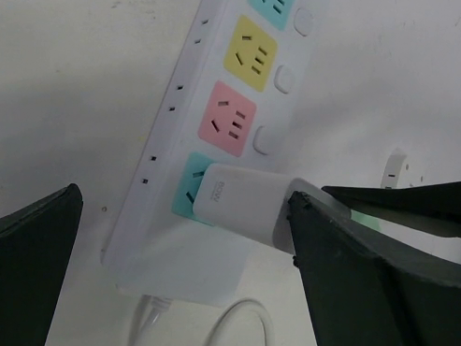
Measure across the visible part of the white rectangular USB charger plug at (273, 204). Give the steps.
Real size ~ 3.0 cm
Edge pixels: (260, 241), (284, 174)
Apparent size = sqrt((284 - 260)**2 + (241 - 174)**2) = 71 px
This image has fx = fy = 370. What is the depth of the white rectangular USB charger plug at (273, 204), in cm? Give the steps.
Distance = focal length * real size / apparent size = 370 * 3.0 / 71 = 15.6 cm
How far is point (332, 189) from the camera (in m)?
0.173
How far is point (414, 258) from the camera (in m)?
0.080
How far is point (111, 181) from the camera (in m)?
0.201
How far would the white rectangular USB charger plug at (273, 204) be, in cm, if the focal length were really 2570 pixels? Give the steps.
Distance = focal length * real size / apparent size = 2570 * 3.0 / 71 = 108.6 cm
